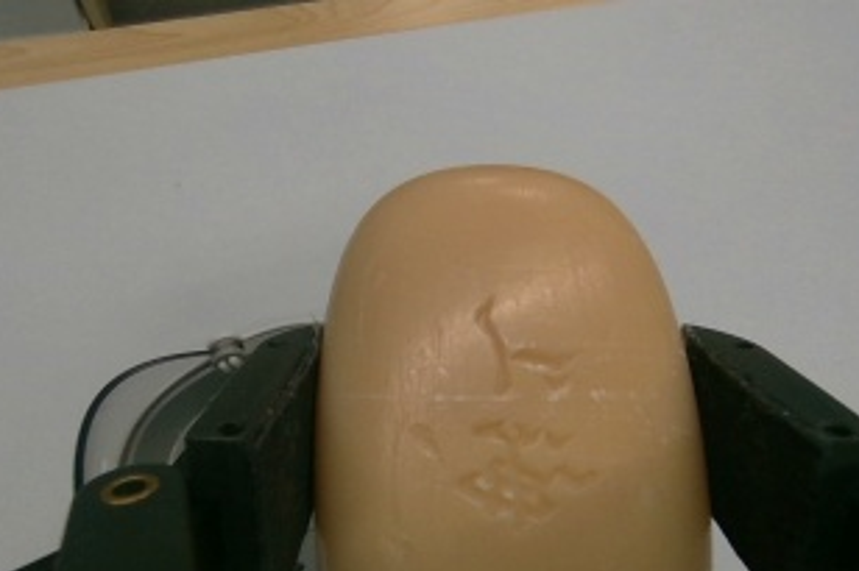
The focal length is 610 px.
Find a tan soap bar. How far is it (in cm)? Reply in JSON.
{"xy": [514, 502], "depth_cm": 7.2}
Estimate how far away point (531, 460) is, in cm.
7.3
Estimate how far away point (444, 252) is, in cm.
8.2
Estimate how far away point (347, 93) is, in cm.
31.4
